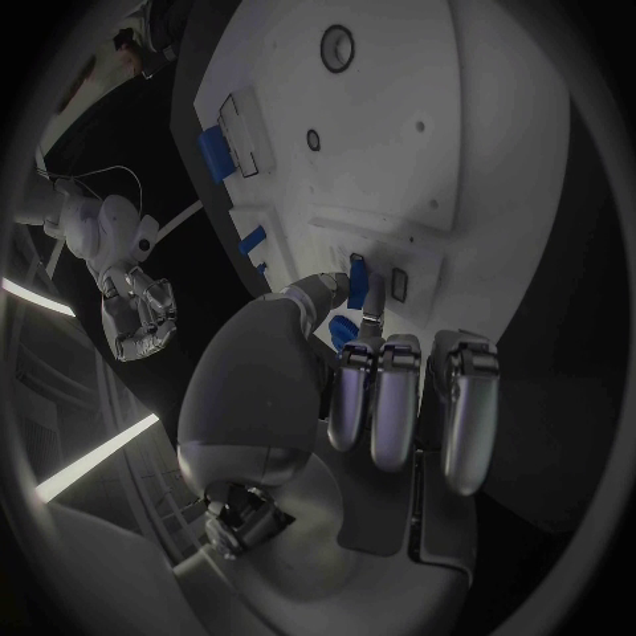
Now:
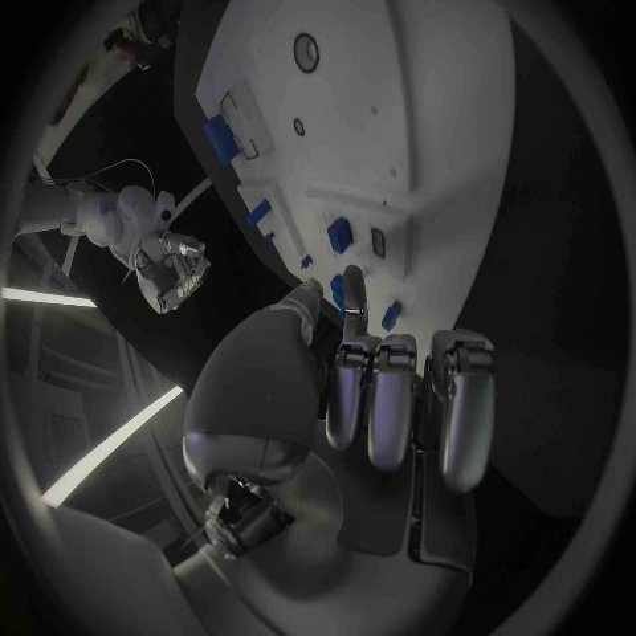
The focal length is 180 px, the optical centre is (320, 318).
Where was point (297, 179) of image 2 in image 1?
[301, 205]
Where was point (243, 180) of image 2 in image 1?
[236, 203]
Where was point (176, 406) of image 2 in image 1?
[152, 434]
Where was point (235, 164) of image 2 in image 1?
[228, 184]
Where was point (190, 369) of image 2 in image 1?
[168, 396]
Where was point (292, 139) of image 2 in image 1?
[302, 156]
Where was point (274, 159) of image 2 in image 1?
[275, 180]
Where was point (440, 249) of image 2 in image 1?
[472, 295]
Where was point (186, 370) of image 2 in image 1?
[163, 397]
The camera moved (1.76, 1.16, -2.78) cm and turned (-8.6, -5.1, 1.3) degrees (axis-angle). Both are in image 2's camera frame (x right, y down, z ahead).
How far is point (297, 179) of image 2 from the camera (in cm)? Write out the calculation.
Same point in image 1: (301, 205)
Lens distortion: too large to triangulate
Estimated depth ~ 17.2 cm
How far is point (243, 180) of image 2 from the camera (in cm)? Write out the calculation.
Same point in image 1: (236, 203)
Lens distortion: too large to triangulate
Estimated depth ~ 28.1 cm
